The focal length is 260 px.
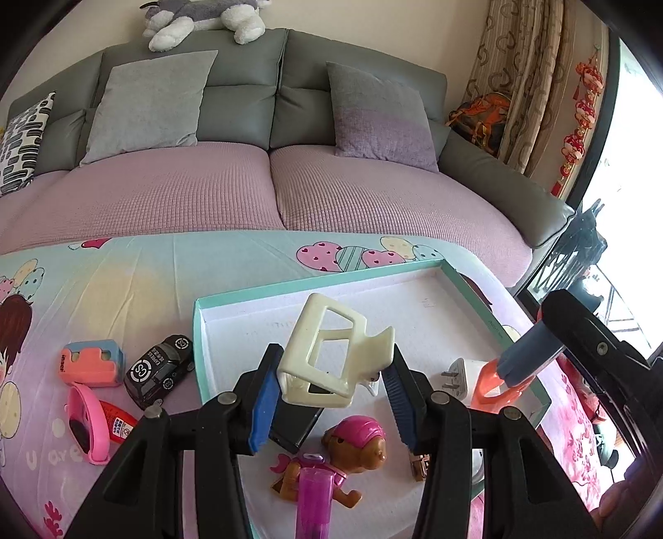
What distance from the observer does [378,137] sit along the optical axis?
2.244ft

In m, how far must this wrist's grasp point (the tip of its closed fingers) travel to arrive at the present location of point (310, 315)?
0.026

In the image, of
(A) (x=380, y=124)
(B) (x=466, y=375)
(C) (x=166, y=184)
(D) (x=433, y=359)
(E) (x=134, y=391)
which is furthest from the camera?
(A) (x=380, y=124)

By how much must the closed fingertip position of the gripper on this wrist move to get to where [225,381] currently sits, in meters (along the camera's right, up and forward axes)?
(-0.081, -0.040, 0.045)

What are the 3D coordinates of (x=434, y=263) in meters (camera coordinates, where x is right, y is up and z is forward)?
(0.131, 0.028, 0.303)

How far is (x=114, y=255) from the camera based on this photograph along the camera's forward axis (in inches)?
9.20

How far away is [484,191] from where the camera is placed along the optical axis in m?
0.783

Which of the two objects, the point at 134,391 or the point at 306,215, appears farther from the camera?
the point at 306,215

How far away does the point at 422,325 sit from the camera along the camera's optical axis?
0.846ft

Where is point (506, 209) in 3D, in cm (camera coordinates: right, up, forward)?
(61.9, 26.8, 70.9)

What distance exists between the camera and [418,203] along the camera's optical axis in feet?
1.713

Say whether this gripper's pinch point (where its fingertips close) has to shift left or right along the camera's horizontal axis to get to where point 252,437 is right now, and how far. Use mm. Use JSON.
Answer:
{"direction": "left", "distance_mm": 23}

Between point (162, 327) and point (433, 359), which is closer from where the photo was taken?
point (162, 327)

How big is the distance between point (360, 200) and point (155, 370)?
43.4 cm

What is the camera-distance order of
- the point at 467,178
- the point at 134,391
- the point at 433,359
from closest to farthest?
the point at 134,391 < the point at 433,359 < the point at 467,178

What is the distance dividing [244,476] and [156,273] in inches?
8.71

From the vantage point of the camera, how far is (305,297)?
0.798 ft

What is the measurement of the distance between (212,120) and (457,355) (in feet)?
2.858

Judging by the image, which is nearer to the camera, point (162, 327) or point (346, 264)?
point (162, 327)

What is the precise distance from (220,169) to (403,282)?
0.447 meters

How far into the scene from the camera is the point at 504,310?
11.91 inches

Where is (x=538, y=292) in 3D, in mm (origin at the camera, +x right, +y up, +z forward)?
(1468, -48, 1350)

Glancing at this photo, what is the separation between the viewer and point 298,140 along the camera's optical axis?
0.761 meters

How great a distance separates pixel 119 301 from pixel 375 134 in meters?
0.768

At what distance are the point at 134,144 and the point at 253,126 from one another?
0.399m

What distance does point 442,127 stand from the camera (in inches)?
36.61

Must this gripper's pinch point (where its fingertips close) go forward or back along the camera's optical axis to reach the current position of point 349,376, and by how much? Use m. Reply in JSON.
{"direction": "back", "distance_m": 0.023}
